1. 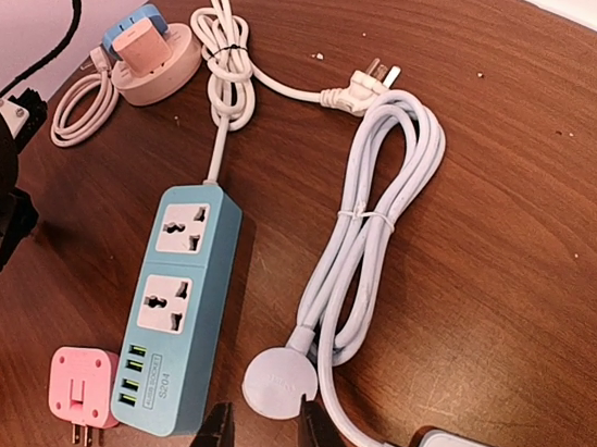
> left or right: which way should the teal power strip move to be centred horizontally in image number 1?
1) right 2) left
1) right
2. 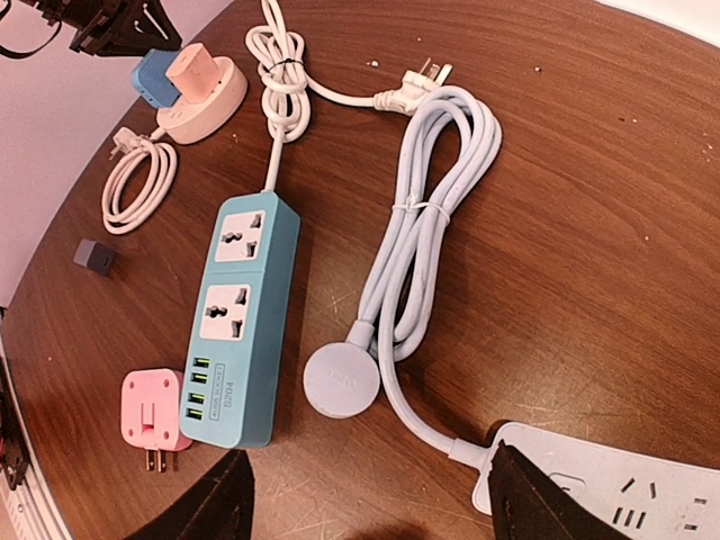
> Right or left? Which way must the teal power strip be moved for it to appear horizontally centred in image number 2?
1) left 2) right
2) right
